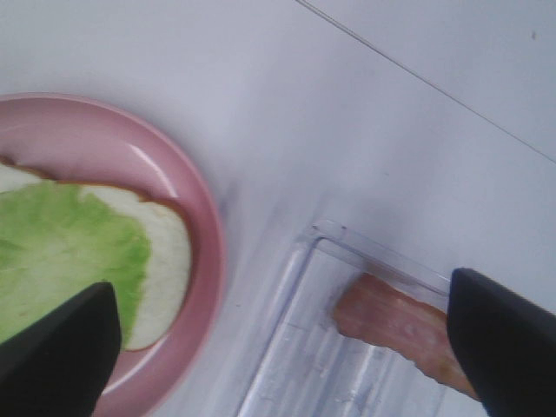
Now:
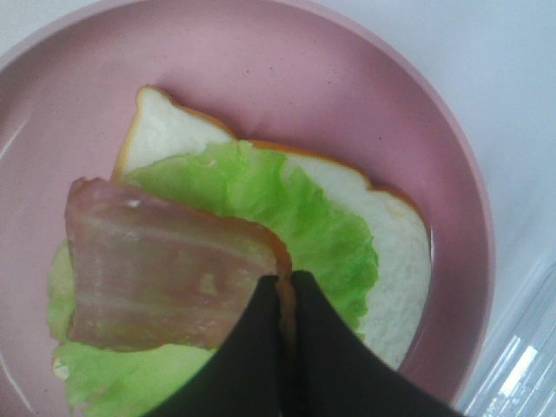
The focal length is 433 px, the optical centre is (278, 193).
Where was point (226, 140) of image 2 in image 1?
[38, 180]
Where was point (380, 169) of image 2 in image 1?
[157, 191]
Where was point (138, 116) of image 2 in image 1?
out of view
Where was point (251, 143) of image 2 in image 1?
[55, 181]
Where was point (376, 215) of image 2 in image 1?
[147, 216]
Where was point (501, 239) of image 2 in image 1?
[256, 228]
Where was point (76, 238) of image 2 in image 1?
out of view
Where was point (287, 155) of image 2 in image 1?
[82, 186]
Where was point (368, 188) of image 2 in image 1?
[141, 201]
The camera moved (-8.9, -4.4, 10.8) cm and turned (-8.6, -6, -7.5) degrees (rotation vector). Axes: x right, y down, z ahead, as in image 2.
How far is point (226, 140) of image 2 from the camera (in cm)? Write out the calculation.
Same point in image 1: (38, 180)
Lens distortion: small
Without the rotation = (38, 180) rotated by (8.6, 6, 7.5) degrees = (98, 89)
Disparity in x = 98 - 226 = -128 px
Pixels from centre = 98 - 278 = -180 px
Depth = (focal length * move right - pixels from centre * move ahead) / disparity = (433 * (-8.9) - (-180) * 10.8) / (-128) = (-3853.7 - (-1944)) / (-128) = -1909.7 / (-128) = 14.9 cm
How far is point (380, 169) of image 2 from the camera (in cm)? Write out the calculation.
Same point in image 1: (157, 191)
Lens distortion: small
Without the rotation = (157, 191) rotated by (8.6, 6, 7.5) degrees = (209, 114)
Disparity in x = 209 - 380 = -171 px
Pixels from centre = 209 - 278 = -69 px
Depth = (focal length * move right - pixels from centre * move ahead) / disparity = (433 * (-8.9) - (-69) * 10.8) / (-171) = (-3853.7 - (-745.2)) / (-171) = -3108.5 / (-171) = 18.2 cm
